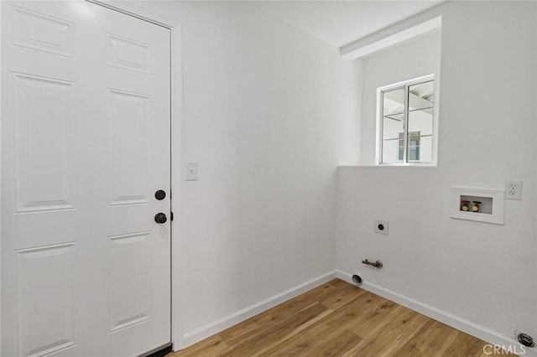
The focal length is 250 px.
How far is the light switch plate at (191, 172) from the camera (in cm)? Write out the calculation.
Endpoints: (191, 162), (191, 181)
Physical span ≈ 13.1 cm
Span in the image = 181 - 162 = 19 px
Distance = focal length · physical span / span in the image = 250 · 13.1 / 19 = 172.4 cm
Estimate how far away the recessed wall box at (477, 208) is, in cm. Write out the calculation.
Endpoints: (450, 204), (504, 207)
Physical span ≈ 39.3 cm
Span in the image = √((504 - 450)² + (207 - 204)²) = 54 px
Distance = focal length · physical span / span in the image = 250 · 39.3 / 54 = 181.9 cm
